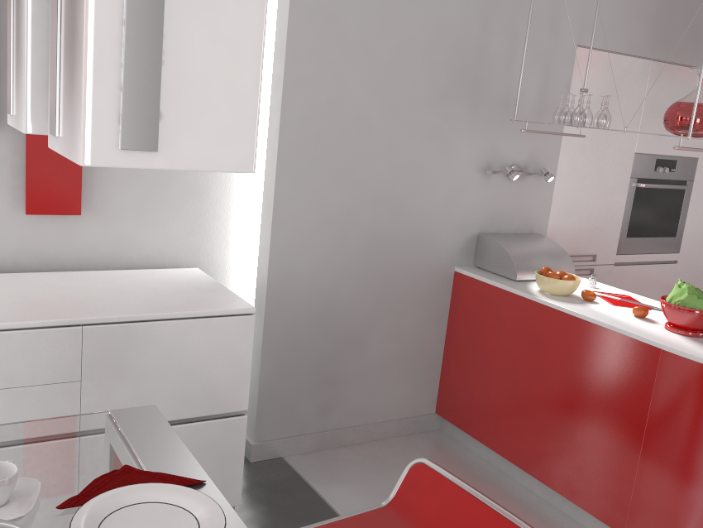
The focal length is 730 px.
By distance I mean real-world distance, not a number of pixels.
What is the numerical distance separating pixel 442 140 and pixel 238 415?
1621 millimetres

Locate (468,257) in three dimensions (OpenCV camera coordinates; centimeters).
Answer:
(59, -3, 374)

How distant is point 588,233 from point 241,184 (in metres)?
2.06

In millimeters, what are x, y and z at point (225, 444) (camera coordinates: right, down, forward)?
(-465, 666, 2694)

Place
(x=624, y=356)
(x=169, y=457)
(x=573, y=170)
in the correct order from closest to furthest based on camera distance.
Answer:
(x=169, y=457), (x=624, y=356), (x=573, y=170)

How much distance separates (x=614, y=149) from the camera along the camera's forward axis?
4112 millimetres

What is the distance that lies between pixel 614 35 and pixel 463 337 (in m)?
1.80

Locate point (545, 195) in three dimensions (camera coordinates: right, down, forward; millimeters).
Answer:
(1030, -363, 3921)

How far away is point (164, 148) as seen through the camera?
40cm

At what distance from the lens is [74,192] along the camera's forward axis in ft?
9.21

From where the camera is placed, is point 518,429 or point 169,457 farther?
point 518,429

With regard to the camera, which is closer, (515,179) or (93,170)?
(93,170)

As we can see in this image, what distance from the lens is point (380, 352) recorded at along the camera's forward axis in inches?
141

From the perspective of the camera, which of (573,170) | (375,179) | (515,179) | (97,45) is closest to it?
(97,45)

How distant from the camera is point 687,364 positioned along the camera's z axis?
264 cm

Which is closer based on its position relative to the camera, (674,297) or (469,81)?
(674,297)

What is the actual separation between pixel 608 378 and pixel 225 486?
155cm

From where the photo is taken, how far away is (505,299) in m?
3.40

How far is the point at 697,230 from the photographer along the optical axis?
470 centimetres

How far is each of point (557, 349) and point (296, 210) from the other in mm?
1264

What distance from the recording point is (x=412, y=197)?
3.47 meters

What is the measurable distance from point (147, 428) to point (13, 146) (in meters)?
1.78

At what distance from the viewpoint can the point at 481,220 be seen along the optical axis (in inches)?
147
